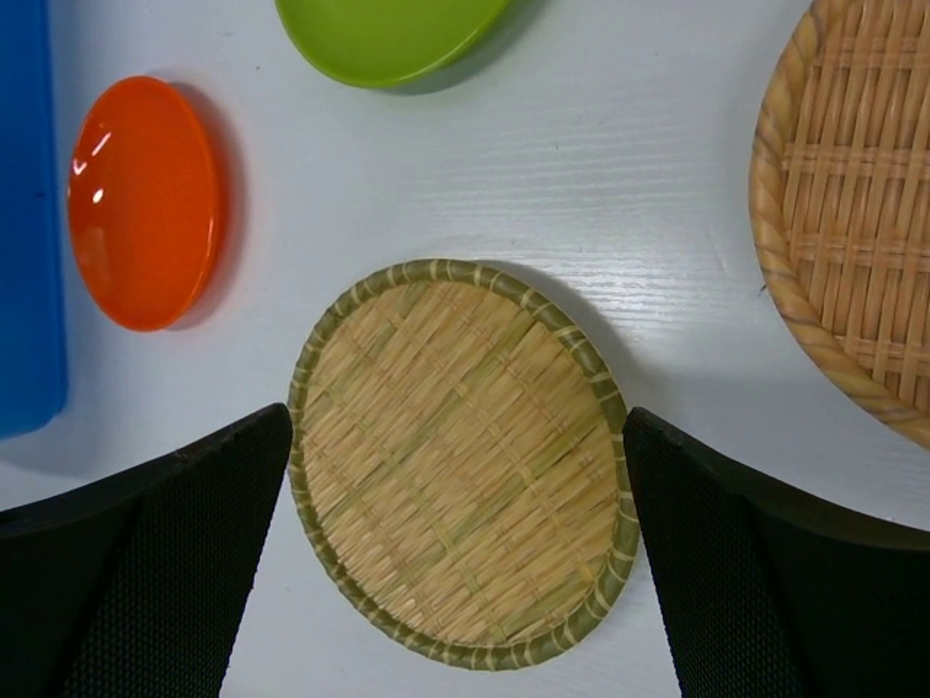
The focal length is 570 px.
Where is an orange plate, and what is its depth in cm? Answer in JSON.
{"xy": [147, 204], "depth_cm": 35.4}
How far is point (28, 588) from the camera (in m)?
0.063
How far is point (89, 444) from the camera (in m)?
0.423
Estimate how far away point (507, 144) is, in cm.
23.9
